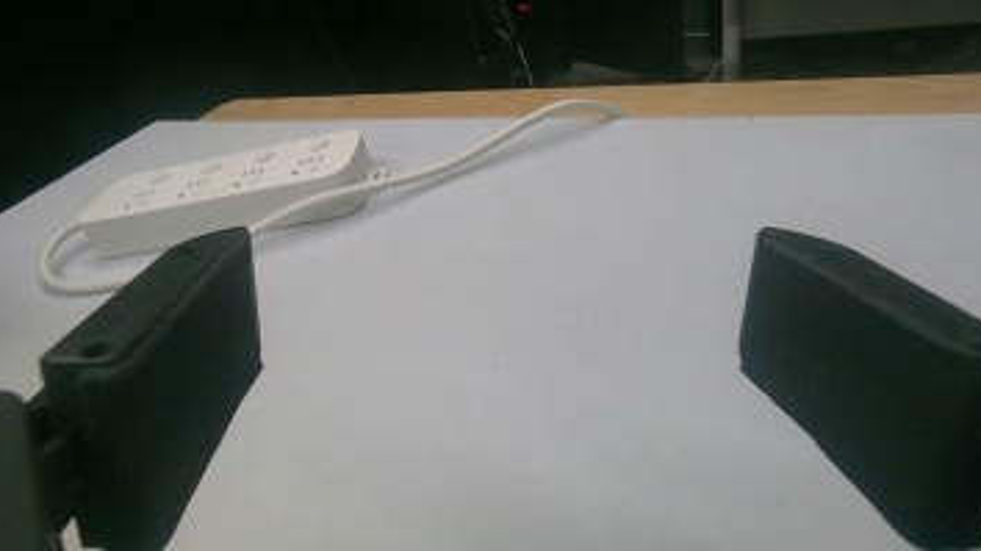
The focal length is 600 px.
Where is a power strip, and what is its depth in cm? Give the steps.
Position in the image: (173, 203)
Edge pixels: (82, 228), (370, 156)
Apparent span = √((370 - 82)² + (228 - 156)²) = 297 px
Physical span ≈ 20.3 cm
Distance from the camera = focal length · physical span / apparent span = 600 · 20.3 / 297 = 41.0 cm
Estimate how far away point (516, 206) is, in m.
0.34
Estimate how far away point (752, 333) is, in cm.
9.8
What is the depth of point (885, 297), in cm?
7.4
